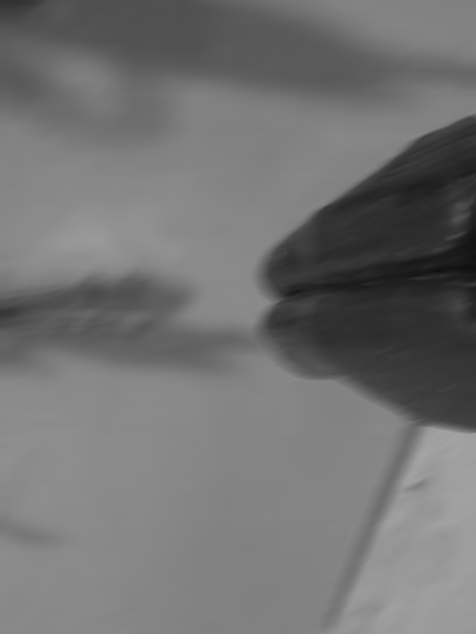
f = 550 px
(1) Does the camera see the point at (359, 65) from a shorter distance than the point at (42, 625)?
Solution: yes
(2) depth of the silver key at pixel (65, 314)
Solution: Somewhere near 4.8 inches.
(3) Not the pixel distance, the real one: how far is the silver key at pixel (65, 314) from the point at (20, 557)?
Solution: Approximately 3.2 inches.
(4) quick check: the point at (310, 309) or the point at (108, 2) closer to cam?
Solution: The point at (310, 309) is in front.
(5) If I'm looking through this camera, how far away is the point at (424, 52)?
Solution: 4.6 inches or so.
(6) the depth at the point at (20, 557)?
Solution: 6.1 inches.
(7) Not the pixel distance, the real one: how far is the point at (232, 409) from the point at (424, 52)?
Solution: Roughly 3.8 inches in a straight line.
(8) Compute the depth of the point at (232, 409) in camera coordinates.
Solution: Approximately 5.9 inches.
